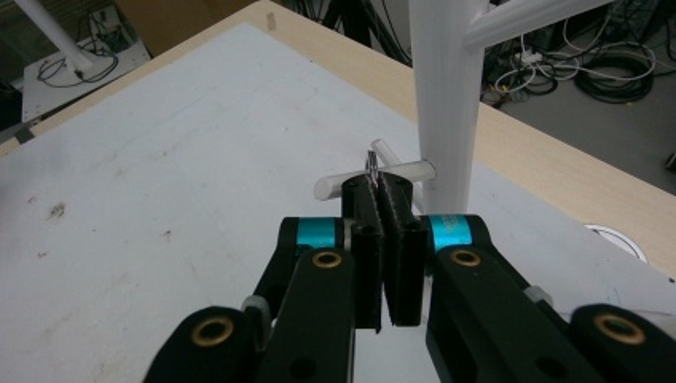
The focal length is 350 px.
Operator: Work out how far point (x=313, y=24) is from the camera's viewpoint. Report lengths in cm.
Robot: Around 53 cm.
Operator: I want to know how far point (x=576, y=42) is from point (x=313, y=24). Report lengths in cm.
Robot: Estimated: 136 cm.
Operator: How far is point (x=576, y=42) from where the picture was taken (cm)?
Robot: Somewhere near 138 cm.
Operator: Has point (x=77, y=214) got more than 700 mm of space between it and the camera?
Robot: No.
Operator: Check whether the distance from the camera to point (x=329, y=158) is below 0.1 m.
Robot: No.
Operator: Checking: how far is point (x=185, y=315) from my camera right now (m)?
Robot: Around 0.27 m.
